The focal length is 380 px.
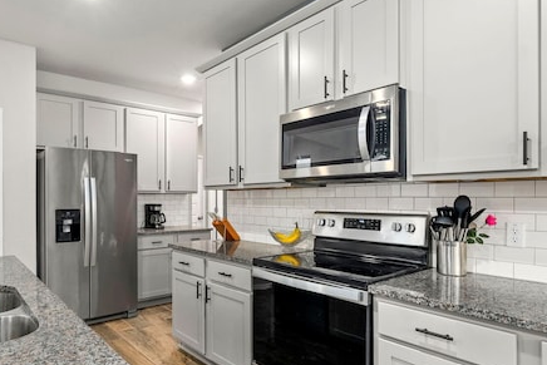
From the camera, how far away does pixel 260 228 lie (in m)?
3.15

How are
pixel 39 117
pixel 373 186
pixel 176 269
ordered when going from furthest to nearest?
pixel 39 117
pixel 176 269
pixel 373 186

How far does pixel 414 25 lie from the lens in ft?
6.25

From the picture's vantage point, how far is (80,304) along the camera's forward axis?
3402 millimetres

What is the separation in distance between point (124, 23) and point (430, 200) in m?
2.51

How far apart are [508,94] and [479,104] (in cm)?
10

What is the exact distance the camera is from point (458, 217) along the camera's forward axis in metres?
1.88

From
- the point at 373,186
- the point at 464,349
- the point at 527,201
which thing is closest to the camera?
the point at 464,349

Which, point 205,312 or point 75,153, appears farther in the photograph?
point 75,153

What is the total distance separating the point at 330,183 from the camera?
2530mm

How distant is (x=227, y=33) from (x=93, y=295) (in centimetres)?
276

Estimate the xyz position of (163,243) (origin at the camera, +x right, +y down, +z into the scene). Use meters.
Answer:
(-1.28, 0.71, 4.20)

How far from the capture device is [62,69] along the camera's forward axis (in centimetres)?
377

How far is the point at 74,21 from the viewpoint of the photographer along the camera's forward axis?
277 cm

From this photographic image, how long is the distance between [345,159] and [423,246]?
0.59 metres

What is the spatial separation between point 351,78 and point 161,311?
3.17 meters

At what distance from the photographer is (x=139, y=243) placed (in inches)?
157

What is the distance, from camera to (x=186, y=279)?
9.24 feet

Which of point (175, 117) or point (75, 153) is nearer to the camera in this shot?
point (75, 153)

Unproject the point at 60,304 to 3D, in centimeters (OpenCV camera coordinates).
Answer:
(-76, 43, 124)

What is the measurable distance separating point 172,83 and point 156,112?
17.2 inches

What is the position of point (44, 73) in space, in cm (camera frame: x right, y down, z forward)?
(-247, -118, 378)

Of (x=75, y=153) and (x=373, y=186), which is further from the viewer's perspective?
(x=75, y=153)
